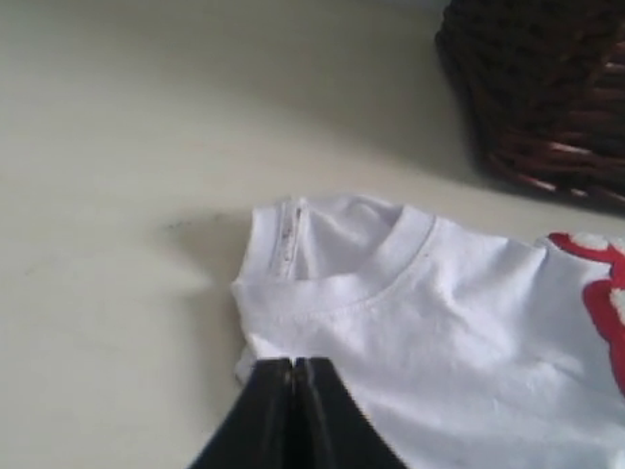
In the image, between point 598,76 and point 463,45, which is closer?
point 598,76

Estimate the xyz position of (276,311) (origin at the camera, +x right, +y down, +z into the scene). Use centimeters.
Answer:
(-1.7, 3.7, 31.9)

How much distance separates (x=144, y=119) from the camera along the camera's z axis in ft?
1.377

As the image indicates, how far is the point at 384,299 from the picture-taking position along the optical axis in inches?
13.17

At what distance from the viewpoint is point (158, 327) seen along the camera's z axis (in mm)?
305

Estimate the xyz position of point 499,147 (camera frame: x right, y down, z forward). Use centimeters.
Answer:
(12.1, -5.6, 43.6)

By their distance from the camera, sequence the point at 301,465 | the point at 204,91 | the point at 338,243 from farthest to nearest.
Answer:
the point at 204,91 > the point at 338,243 > the point at 301,465

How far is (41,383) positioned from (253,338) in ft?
0.297

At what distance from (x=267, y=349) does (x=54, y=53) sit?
0.280m

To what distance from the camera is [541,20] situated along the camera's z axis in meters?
0.419

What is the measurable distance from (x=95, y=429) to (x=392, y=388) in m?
0.130

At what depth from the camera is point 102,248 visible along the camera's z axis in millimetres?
332

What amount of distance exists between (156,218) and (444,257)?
0.505ft

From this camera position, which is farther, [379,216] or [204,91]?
[204,91]

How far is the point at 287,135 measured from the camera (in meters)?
0.444

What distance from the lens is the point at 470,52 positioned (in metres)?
0.517

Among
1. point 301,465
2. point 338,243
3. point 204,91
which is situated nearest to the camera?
point 301,465

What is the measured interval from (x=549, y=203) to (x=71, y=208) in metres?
0.306

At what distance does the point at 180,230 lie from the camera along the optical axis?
1.163 ft

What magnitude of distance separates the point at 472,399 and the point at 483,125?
22.0cm

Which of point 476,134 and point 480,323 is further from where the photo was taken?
point 476,134

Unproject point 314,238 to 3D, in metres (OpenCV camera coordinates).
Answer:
(0.001, 0.002, 0.369)

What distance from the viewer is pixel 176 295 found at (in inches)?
12.64
